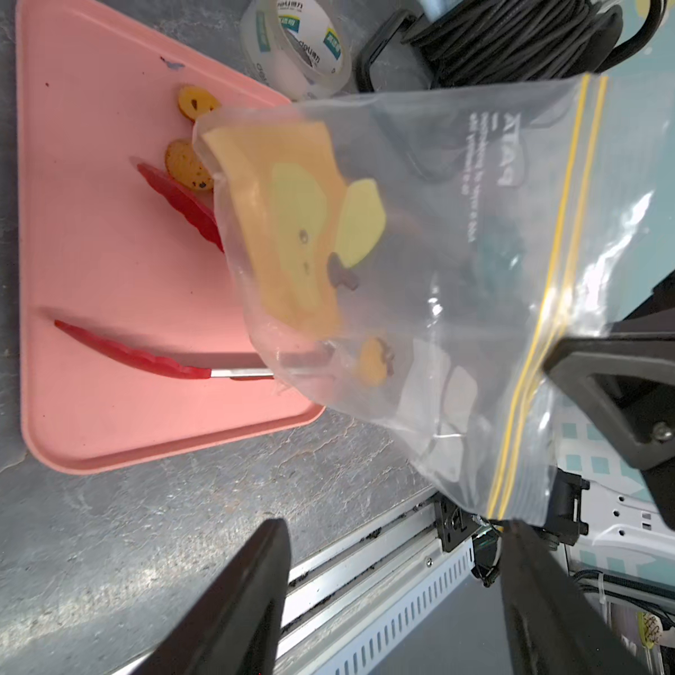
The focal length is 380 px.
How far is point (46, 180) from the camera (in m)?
0.244
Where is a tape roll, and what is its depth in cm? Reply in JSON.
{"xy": [272, 31], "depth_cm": 34.2}
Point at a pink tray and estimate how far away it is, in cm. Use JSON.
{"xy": [122, 270], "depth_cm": 26.8}
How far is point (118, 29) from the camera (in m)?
0.285
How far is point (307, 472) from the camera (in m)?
0.358
